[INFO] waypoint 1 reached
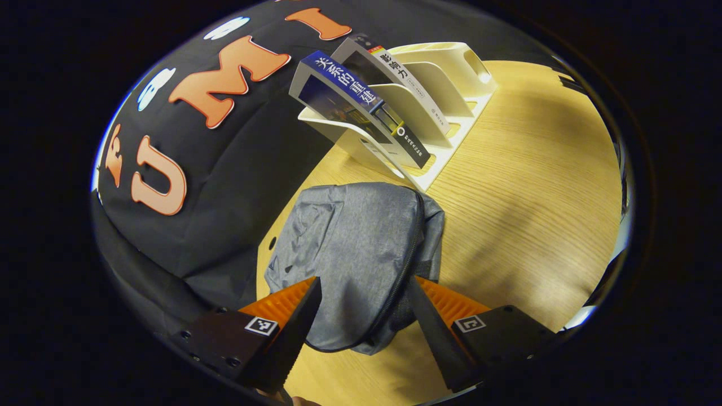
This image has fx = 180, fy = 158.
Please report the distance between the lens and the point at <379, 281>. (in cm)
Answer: 17.8 cm
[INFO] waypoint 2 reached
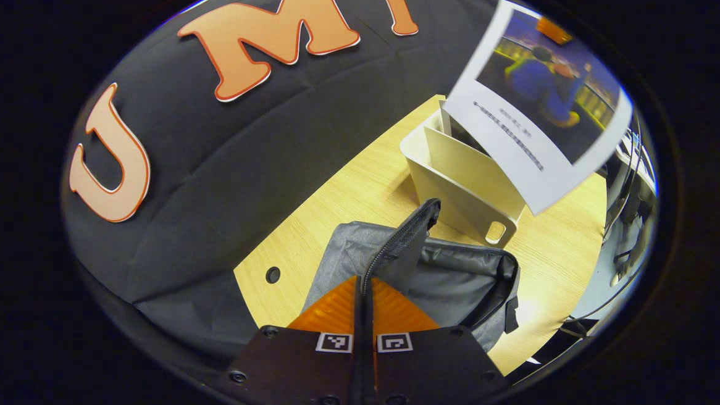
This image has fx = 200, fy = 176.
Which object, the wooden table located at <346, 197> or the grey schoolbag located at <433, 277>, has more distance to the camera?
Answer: the wooden table
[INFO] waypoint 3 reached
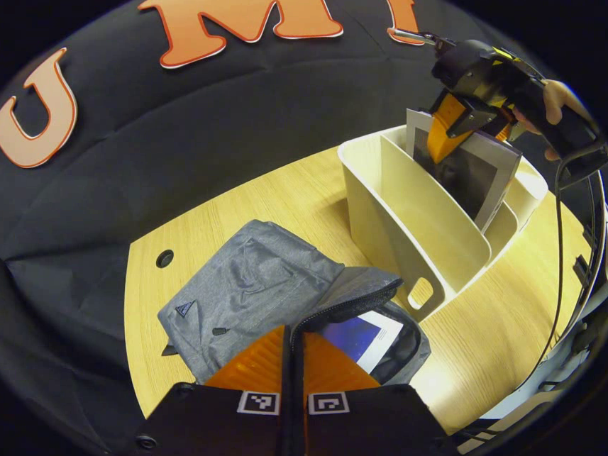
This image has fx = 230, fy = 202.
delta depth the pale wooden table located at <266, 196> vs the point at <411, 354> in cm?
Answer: 31.3 cm
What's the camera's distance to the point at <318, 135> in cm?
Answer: 54.9 cm
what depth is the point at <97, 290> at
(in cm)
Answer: 52.8 cm
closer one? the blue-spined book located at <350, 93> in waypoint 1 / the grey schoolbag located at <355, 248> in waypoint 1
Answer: the blue-spined book
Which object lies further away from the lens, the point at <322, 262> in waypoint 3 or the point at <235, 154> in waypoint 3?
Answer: the point at <235, 154> in waypoint 3
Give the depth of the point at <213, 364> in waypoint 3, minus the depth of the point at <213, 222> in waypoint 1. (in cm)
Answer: -28.5 cm
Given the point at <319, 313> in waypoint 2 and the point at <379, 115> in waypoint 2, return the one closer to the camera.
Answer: the point at <319, 313> in waypoint 2
